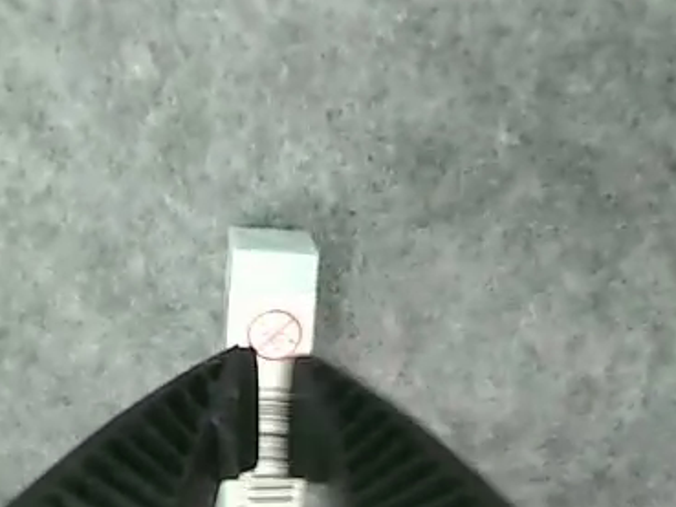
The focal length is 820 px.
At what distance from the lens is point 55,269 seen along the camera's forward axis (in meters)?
0.159

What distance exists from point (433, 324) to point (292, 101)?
0.053 m

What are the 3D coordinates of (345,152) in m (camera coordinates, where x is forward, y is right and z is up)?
(0.156, 0.001, 0.019)

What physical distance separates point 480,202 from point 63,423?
96mm

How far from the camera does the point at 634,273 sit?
0.168 meters

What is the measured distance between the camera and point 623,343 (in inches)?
6.80

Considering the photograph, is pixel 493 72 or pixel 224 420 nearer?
pixel 224 420

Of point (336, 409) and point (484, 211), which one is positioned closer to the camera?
point (336, 409)

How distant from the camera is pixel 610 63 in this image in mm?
155

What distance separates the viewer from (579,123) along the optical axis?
158 mm

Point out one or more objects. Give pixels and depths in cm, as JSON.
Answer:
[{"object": "small white block", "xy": [270, 282], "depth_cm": 13.8}]

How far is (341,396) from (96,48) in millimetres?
77

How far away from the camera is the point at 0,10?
0.144 metres

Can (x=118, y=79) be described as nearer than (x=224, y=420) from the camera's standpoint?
No

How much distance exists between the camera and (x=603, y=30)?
153 millimetres

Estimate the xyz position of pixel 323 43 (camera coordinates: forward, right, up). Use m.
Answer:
(0.150, -0.003, 0.038)

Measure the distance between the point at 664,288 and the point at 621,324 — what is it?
1.1 centimetres

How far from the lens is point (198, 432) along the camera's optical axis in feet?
0.367
